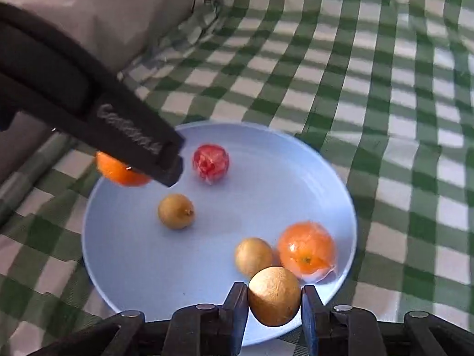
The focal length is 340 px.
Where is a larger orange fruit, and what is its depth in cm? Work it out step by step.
Location: (307, 251)
Edge pixels: (286, 229), (329, 272)
Apparent span = sqrt((329 - 286)^2 + (272 - 229)^2) = 61 px
True span: about 4.0 cm
Distance from the camera = focal length * true span / apparent span = 340 * 4.0 / 61 = 22.3 cm
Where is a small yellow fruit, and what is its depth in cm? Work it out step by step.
Location: (175, 209)
Edge pixels: (168, 195), (184, 227)
Apparent span = sqrt((184 - 168)^2 + (227 - 195)^2) = 36 px
True span: about 2.6 cm
Distance from the camera = focal length * true span / apparent span = 340 * 2.6 / 36 = 24.6 cm
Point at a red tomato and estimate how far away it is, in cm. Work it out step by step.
Location: (210, 161)
Edge pixels: (199, 146), (222, 177)
Apparent span = sqrt((222 - 199)^2 + (177 - 146)^2) = 39 px
True span: about 3.2 cm
Distance from the camera = focal length * true span / apparent span = 340 * 3.2 / 39 = 27.9 cm
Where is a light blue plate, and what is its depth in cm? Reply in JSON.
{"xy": [147, 267], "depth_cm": 22.8}
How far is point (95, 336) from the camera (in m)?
0.075
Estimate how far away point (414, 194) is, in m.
0.301
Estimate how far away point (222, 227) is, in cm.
25.6
